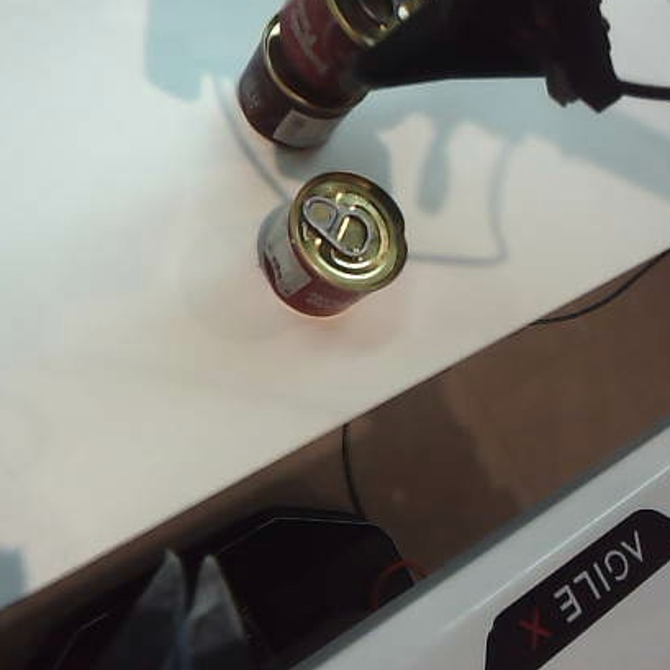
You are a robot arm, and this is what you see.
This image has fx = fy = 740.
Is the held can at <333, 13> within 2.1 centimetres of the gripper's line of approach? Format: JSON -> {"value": false}
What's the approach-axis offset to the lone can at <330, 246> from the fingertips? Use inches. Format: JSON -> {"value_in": 8.2}
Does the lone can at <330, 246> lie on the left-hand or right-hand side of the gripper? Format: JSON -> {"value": "right"}
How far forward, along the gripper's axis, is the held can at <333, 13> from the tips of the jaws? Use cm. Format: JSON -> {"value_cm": 23.4}
